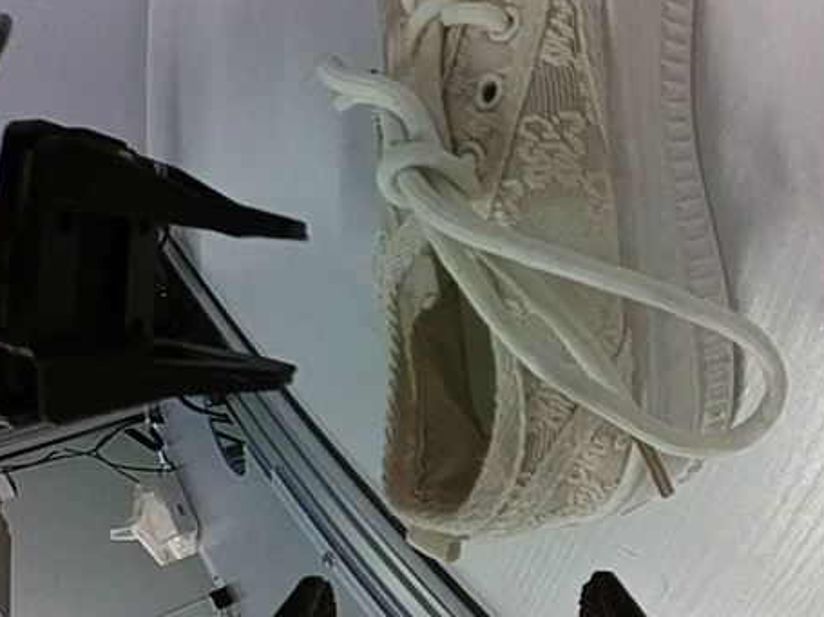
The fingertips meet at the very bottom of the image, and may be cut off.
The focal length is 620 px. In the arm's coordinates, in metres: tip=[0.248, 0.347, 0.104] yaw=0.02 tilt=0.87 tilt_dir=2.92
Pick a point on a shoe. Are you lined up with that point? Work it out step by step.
Shoe: pixel (564, 379)
Going straight down, the gripper lands at: (655, 474)
Offset right in the image ≈ -0.013 m
Offset up in the image ≈ 0.025 m
Image right, in the arm's axes = (cos(yaw), sin(yaw)) = (cos(0.02), sin(0.02)) = (1.000, 0.020)
Image up, in the arm's axes = (-sin(yaw), cos(yaw)) = (-0.020, 1.000)
Move = offset right × image right + offset up × image up = -0.013 × (1.000, 0.020) + 0.025 × (-0.020, 1.000) = (-0.013, 0.025) m
New position = tip + move = (0.248, 0.347) + (-0.013, 0.025) = (0.235, 0.372) m
Length of the move = √((-0.013)² + 0.025²) = 0.028 m
Lined up (within 0.02 m)? 0.028 ≥ 0.02, so no
